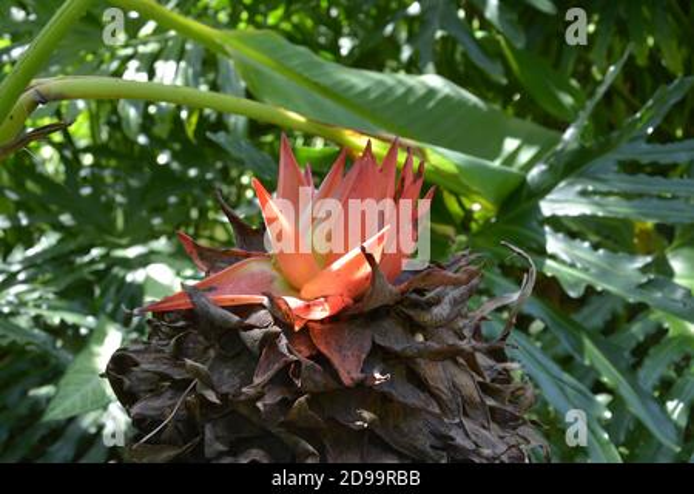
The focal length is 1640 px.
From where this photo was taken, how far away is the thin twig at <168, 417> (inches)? 27.4
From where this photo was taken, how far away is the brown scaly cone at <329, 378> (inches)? 26.7
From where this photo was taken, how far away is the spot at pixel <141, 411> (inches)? 27.8
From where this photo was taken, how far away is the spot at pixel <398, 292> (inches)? 27.2
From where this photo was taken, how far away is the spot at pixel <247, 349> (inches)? 27.2
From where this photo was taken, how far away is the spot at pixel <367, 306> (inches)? 27.2
